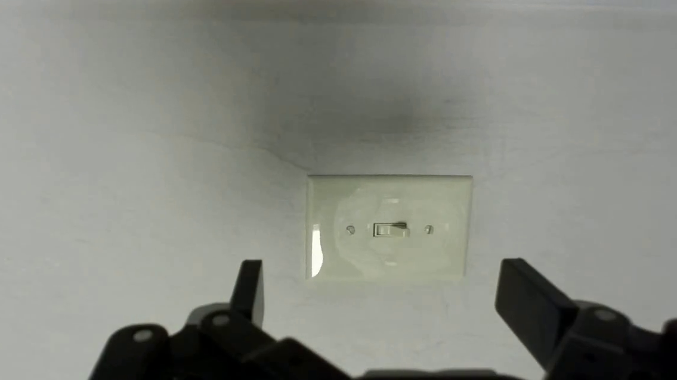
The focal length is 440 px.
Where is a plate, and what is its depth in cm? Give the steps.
Location: (417, 257)
Endpoints: (306, 229), (469, 229)
Span in the image = 469 − 306 = 163 px
Real span ≈ 12.3 cm
Distance from the camera = focal length × real span / span in the image = 440 × 12.3 / 163 = 33.2 cm
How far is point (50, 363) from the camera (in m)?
0.327
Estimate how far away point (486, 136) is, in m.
0.323
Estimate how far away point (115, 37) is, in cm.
29.2
